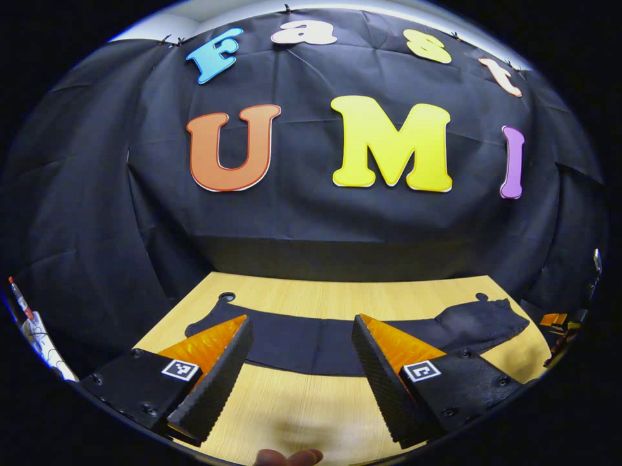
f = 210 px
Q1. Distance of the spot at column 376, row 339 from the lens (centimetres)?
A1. 10.6 cm

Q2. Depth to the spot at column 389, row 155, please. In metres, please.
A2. 0.491 m

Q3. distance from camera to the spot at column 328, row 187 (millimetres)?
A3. 547 mm

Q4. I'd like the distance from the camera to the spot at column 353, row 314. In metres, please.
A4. 0.510 m

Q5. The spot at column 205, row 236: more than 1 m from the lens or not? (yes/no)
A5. no

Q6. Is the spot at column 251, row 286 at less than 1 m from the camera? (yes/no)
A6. yes

